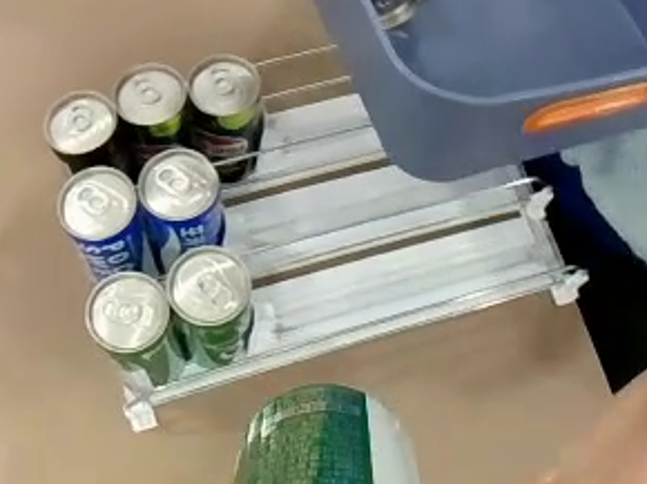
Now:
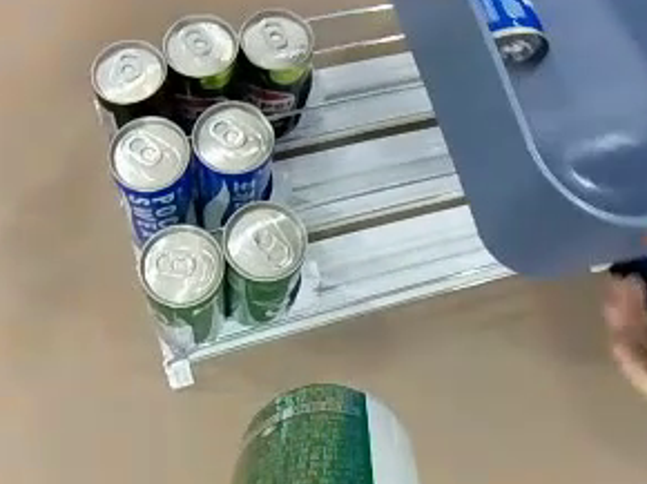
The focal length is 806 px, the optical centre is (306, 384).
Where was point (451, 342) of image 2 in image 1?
[412, 379]
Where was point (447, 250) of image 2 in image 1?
[406, 289]
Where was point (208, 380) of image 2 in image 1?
[170, 422]
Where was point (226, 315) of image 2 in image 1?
[185, 359]
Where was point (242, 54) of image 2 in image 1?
[190, 101]
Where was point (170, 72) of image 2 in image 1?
[121, 121]
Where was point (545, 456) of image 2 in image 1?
out of view
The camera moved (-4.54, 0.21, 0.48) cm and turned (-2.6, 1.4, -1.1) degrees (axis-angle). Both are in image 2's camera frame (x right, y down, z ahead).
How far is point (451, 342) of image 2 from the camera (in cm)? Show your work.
In image 1: (412, 379)
Lens distortion: small
With the camera's turn undone = (412, 379) rotated by (2.6, -1.4, 1.1) degrees = (393, 344)
Parallax in x = 393 - 451 = -58 px
Pixels from centre = 393 - 306 = 87 px
Depth = (focal length × move right - pixels from centre × move ahead) / parallax = (806 × (-4.54) - 87 × 0.48) / (-58) = (-3659.24 - 41.76) / (-58) = -3701 / (-58) = 63.8 cm
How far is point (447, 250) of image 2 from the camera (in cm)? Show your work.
In image 1: (406, 289)
Lens distortion: small
With the camera's turn undone = (406, 289) rotated by (2.6, -1.4, 1.1) degrees = (389, 254)
Parallax in x = 389 - 447 = -58 px
Pixels from centre = 389 - 306 = 83 px
Depth = (focal length × move right - pixels from centre × move ahead) / parallax = (806 × (-4.54) - 83 × 0.48) / (-58) = (-3659.24 - 39.84) / (-58) = -3699.08 / (-58) = 63.8 cm
